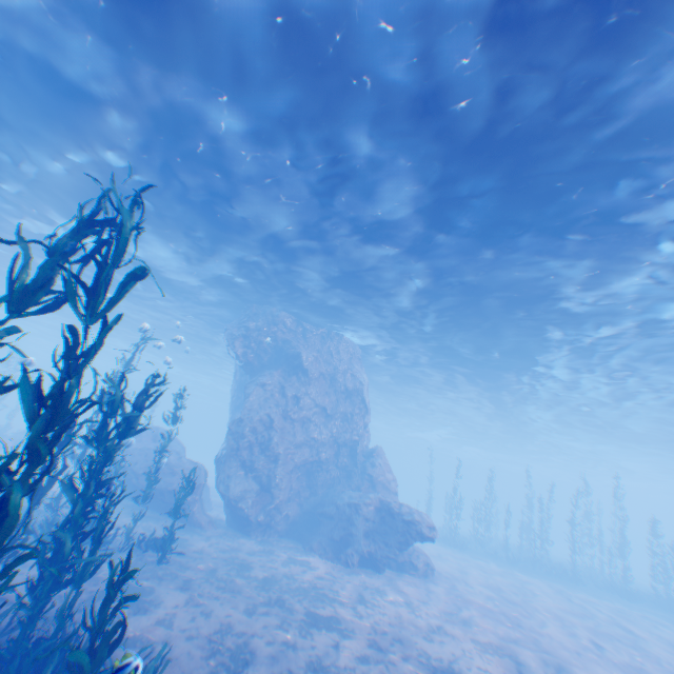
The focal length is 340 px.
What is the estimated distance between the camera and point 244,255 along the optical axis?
1697 cm

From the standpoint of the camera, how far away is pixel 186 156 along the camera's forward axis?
38.5ft

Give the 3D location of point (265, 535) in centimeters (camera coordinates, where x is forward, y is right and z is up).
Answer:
(1723, -364, -1015)

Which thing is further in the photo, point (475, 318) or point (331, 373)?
point (331, 373)

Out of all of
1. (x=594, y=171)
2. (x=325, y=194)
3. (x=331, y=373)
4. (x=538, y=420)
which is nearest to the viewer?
(x=594, y=171)

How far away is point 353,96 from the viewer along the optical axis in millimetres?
8602

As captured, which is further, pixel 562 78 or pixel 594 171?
pixel 594 171

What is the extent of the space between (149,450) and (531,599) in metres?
21.6

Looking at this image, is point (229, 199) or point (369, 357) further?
point (369, 357)

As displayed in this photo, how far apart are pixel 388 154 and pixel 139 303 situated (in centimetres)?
2528

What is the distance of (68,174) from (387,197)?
13339 millimetres

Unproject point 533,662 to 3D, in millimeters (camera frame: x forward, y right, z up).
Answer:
(9984, 5819, -9657)

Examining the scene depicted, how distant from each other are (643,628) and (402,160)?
2513cm

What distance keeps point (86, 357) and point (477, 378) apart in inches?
1019

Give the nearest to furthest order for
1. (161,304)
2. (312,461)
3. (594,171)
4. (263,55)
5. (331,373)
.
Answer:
(263,55) → (594,171) → (312,461) → (331,373) → (161,304)

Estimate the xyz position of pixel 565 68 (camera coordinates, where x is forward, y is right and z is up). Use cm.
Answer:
(712, 482, 566)

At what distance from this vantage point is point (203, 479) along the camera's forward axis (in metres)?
17.2

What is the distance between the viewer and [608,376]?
20656mm

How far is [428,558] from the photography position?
17688 mm

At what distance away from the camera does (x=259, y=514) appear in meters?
17.1

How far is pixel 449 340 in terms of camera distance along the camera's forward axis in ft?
68.8

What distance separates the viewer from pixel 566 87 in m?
7.43

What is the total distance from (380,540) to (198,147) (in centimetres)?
1813
